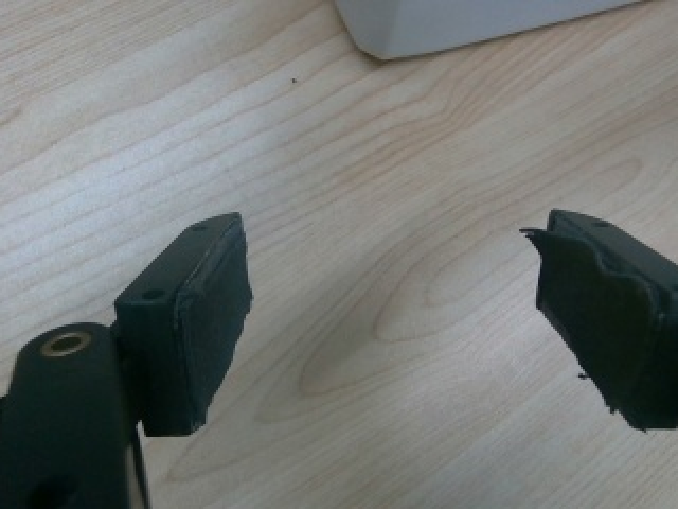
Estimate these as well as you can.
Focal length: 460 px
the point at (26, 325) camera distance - 14.9 centimeters.
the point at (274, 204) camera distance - 16.2 centimeters.
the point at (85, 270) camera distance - 15.3 centimeters.
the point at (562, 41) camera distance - 18.5 centimeters.
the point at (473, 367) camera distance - 15.7 centimeters.
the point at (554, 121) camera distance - 17.8 centimeters.
